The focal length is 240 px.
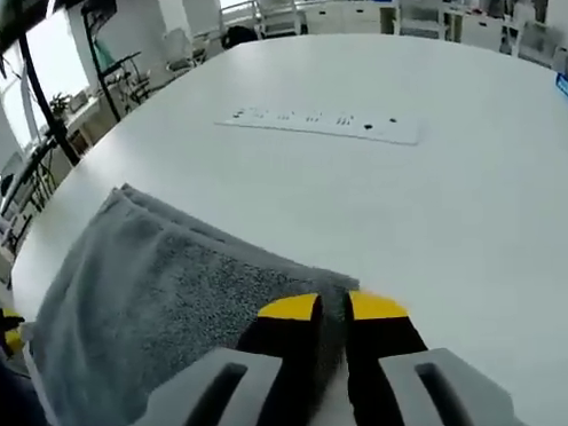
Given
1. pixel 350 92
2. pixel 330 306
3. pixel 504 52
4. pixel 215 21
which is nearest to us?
pixel 330 306

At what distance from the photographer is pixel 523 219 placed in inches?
5.25

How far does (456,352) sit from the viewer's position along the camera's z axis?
0.104 meters

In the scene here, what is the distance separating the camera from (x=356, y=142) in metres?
0.245

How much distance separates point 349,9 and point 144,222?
256.2 cm

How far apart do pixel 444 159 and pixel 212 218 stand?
236 millimetres

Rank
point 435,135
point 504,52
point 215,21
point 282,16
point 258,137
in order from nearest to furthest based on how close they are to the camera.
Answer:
point 435,135, point 258,137, point 504,52, point 282,16, point 215,21

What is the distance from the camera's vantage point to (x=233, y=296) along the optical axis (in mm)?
163

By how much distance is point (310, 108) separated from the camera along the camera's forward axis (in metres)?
0.316

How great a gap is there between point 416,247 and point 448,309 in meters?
0.053

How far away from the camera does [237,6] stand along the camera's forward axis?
6.541ft

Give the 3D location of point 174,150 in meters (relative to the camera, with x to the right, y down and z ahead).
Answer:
(-0.169, -0.088, 0.334)

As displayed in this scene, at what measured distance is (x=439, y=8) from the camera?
1.289 meters

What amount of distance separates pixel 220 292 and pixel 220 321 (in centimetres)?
2.2

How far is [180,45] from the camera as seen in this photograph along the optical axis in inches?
95.34

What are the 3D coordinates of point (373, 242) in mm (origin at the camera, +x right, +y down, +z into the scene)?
(65, 23, 170)

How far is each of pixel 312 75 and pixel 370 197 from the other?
324 mm

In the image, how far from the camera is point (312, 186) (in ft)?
0.724

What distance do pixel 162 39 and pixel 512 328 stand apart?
4025mm

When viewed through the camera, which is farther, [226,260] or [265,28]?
[265,28]

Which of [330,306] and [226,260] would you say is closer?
[330,306]

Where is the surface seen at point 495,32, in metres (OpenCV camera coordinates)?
(1.792, -1.569, 1.042)

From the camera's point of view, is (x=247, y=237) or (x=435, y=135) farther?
(x=435, y=135)
